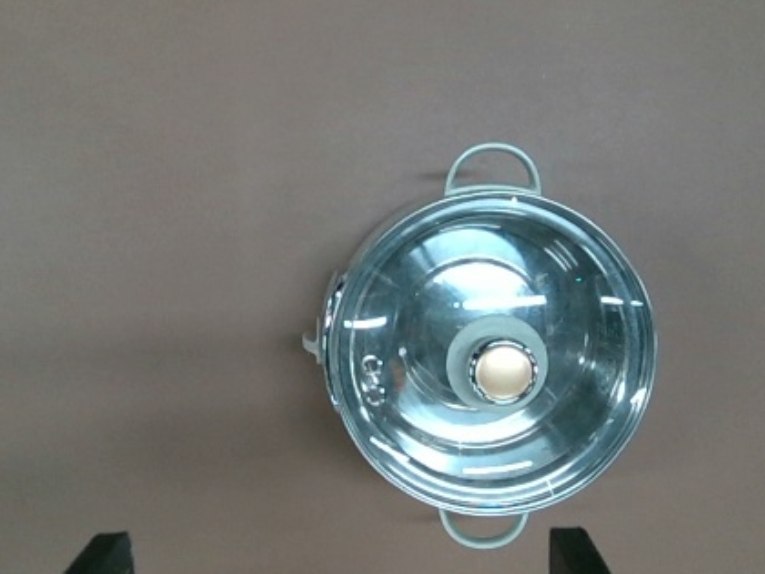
### What's the left-right separation from the fingertips to the pot near (492, 361)? Round it.
right 3 in

### Along the gripper's pointing direction, how far is the fingertip plane from the pot near (492, 361)? Round it.
12 in

